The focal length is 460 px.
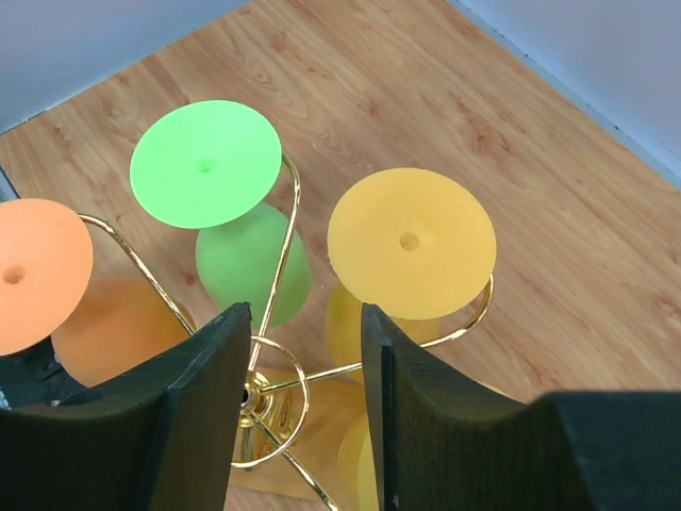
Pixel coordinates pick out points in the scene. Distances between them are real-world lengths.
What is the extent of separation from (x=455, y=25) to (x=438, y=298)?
2.197 ft

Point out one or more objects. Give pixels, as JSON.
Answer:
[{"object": "green glass", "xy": [206, 162]}]

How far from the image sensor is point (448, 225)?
212 mm

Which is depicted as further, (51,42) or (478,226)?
(51,42)

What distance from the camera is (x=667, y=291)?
577mm

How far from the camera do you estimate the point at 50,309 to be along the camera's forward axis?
0.192m

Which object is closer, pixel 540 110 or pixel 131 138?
pixel 131 138

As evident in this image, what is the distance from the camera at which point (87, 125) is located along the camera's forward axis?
626mm

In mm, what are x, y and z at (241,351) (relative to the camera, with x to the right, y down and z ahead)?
(-27, 27, 125)

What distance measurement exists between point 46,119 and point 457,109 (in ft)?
1.925

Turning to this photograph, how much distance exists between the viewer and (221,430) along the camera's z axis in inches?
4.05

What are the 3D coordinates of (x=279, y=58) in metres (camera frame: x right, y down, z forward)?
(-0.093, -0.299, 0.687)

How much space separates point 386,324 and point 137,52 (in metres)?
0.771

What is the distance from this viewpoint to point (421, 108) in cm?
66.4

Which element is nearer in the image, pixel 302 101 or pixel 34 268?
pixel 34 268

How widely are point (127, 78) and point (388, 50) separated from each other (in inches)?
15.58

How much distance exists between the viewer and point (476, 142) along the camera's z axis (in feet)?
2.119

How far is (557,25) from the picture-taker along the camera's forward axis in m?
0.662
